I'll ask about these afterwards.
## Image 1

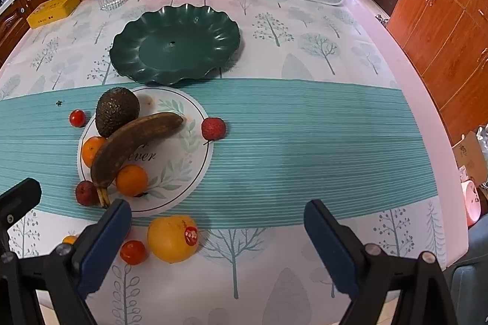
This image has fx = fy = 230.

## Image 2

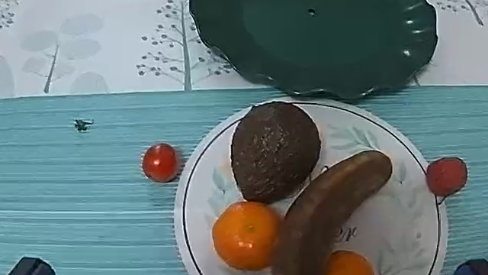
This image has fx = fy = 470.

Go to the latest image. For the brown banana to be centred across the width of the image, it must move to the left.
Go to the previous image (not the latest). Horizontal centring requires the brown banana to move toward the right.
